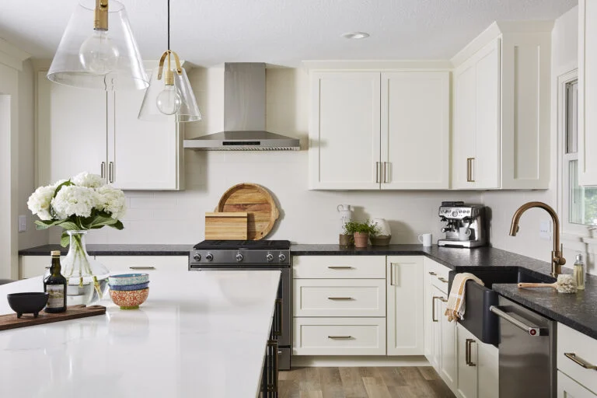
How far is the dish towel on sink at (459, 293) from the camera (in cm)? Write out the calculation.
Opposite edges: (475, 276), (448, 321)
Real size ≈ 27.3 cm
Size in pixels = √((475 − 448)² + (321 − 276)²) = 52 px
Focal length ≈ 560 px
Depth = focal length × real size / size in pixels = 560 × 27.3 / 52 = 294.0 cm
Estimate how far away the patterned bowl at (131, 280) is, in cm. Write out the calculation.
Opposite edges: (108, 280), (149, 277)
Real size ≈ 15.5 cm
Size in pixels = √((149 − 108)² + (280 − 277)²) = 41 px
Depth = focal length × real size / size in pixels = 560 × 15.5 / 41 = 211.7 cm
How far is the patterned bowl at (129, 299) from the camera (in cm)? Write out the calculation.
Opposite edges: (110, 297), (148, 294)
Real size ≈ 14.2 cm
Size in pixels = √((148 − 110)² + (297 − 294)²) = 38 px
Depth = focal length × real size / size in pixels = 560 × 14.2 / 38 = 209.3 cm
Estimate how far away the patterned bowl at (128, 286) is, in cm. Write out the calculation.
Opposite edges: (109, 288), (148, 285)
Real size ≈ 14.6 cm
Size in pixels = √((148 − 109)² + (288 − 285)²) = 39 px
Depth = focal length × real size / size in pixels = 560 × 14.6 / 39 = 209.6 cm
